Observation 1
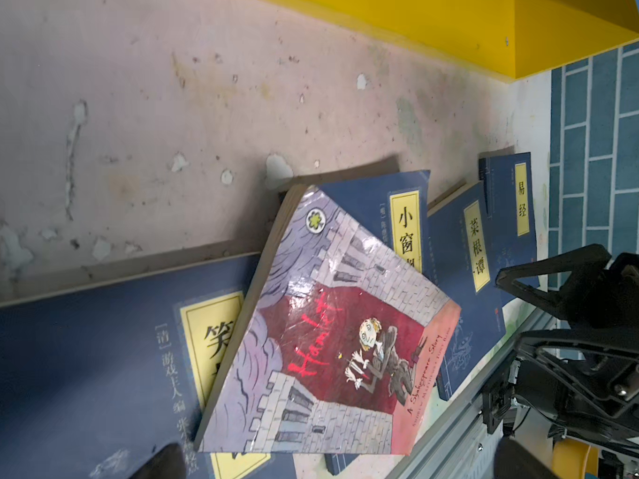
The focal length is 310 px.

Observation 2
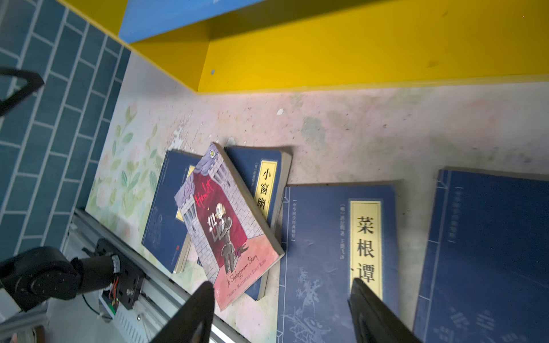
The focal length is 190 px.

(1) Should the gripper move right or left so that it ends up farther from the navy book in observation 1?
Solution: Left
